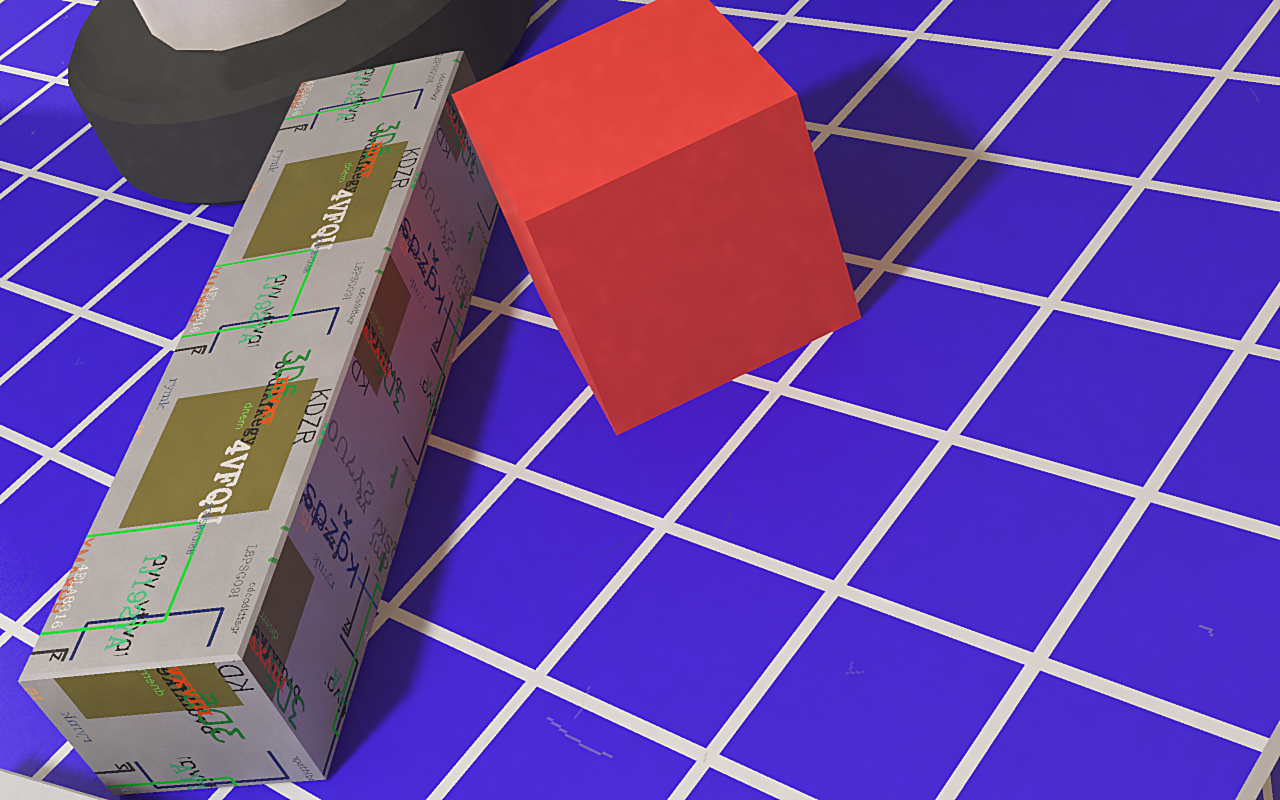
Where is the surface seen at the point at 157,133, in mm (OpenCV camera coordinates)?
(-131, -72, 478)

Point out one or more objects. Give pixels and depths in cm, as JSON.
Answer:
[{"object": "box", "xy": [277, 451], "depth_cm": 34.2}]

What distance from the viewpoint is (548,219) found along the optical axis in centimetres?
33.8

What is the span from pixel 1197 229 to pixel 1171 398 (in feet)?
0.17

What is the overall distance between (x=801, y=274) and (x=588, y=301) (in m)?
0.05

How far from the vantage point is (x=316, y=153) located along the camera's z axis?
424 mm

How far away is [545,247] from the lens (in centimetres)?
34.1

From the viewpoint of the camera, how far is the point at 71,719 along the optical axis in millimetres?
323

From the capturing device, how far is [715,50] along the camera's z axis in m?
0.36

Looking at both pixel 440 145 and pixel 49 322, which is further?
pixel 49 322

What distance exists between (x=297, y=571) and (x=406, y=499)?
5.2 cm

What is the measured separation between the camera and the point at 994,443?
0.34 meters

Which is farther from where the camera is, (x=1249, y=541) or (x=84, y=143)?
(x=84, y=143)

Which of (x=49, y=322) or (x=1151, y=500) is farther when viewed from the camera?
(x=49, y=322)

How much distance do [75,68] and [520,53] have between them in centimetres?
12.8

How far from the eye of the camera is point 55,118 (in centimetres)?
57.0

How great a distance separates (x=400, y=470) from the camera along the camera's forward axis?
37.4 centimetres

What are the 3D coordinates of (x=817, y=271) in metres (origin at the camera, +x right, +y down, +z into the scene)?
(0.037, -0.027, 0.367)
